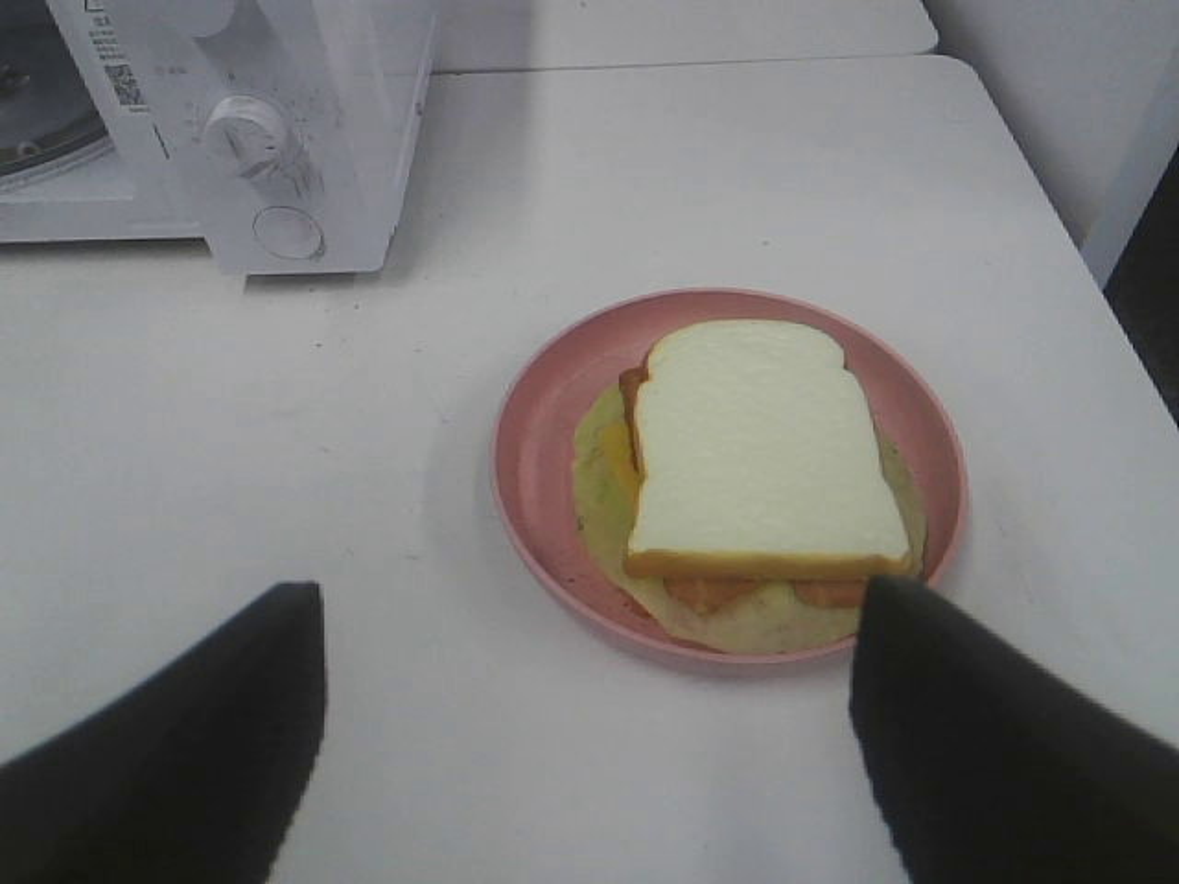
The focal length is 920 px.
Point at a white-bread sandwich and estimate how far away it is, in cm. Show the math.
Location: (763, 487)
Endpoints: (636, 449), (877, 449)
Size in pixels = 877 − 636 = 241 px
Real size ≈ 10.1 cm
Depth = focal length × real size / size in pixels = 920 × 10.1 / 241 = 38.6 cm
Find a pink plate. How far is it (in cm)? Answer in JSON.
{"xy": [555, 391], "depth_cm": 46.5}
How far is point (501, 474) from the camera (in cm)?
41.9
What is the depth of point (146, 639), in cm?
39.6
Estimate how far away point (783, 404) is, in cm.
40.5
